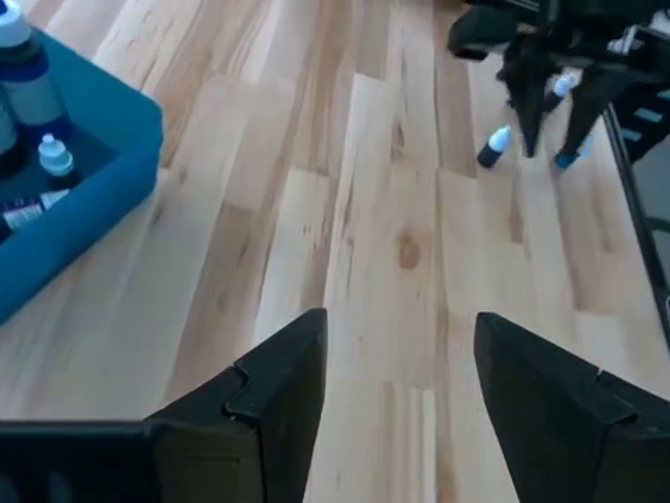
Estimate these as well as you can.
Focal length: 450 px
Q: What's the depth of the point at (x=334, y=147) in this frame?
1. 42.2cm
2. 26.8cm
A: 1. 42.2cm
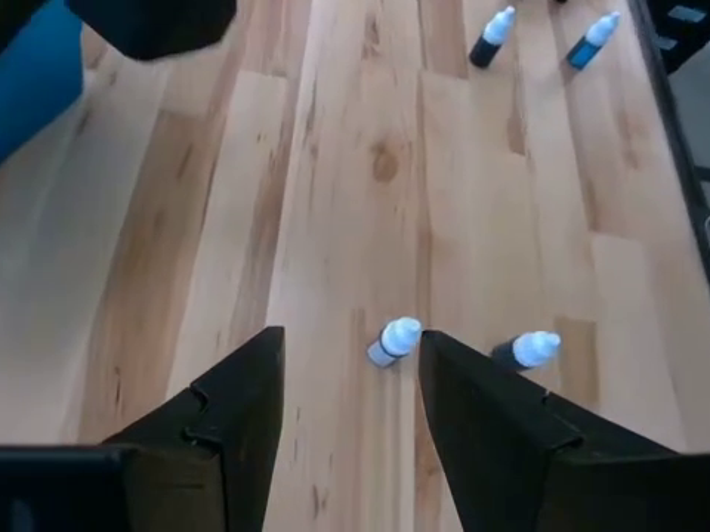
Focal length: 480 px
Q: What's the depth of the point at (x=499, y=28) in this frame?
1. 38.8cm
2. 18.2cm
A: 1. 38.8cm
